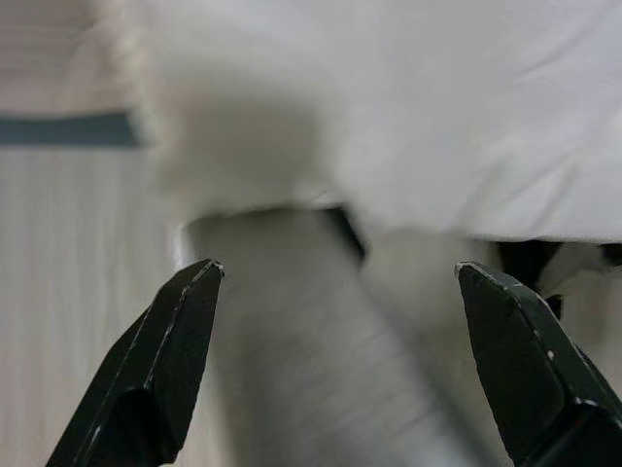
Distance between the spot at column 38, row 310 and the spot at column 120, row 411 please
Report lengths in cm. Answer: approx 51.2 centimetres
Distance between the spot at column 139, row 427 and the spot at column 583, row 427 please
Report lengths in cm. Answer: approx 7.6 centimetres
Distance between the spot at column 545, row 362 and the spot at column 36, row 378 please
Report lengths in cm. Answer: approx 56.5 centimetres
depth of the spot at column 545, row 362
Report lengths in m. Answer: Roughly 0.072 metres.
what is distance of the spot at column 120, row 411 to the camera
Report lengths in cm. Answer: About 6.5 centimetres from the camera.
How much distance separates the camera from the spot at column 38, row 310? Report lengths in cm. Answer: Close to 47.4 centimetres.
